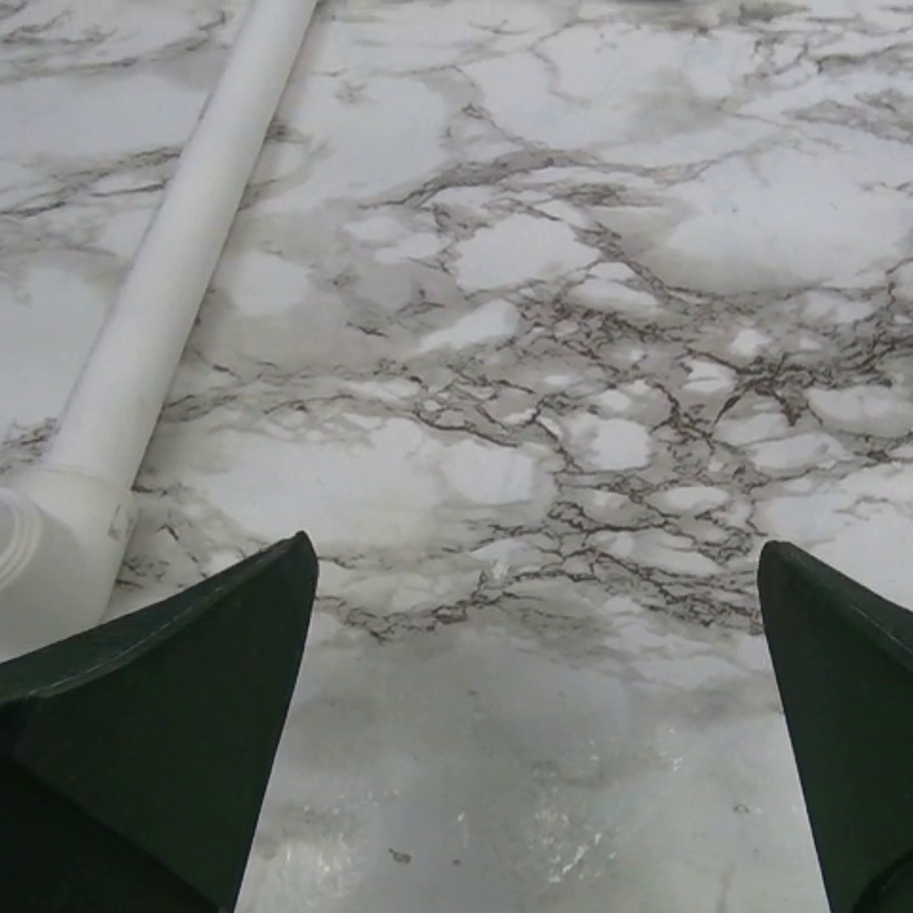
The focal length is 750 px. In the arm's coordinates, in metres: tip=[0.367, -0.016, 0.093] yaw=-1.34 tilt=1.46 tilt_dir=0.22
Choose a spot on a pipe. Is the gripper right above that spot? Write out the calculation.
Pipe: at (71, 505)
Going straight down, the gripper lands at: (535, 682)
Offset right in the image ~ -0.130 m
Offset up in the image ~ 0.038 m
Image right, in the arm's axes = (cos(yaw), sin(yaw)) = (cos(-1.34), sin(-1.34)) = (0.229, -0.973)
Image up, in the arm's axes = (-sin(yaw), cos(yaw)) = (0.973, 0.229)
Move = offset right * image right + offset up * image up = -0.130 * (0.229, -0.973) + 0.038 * (0.973, 0.229) = (0.007, 0.135) m
Target = tip + move = (0.367, -0.016) + (0.007, 0.135) = (0.374, 0.119) m
Length of the move = sqrt(0.007**2 + 0.135**2) = 0.135 m
Lined up (within 0.02 m)? 0.135 >= 0.02, so no
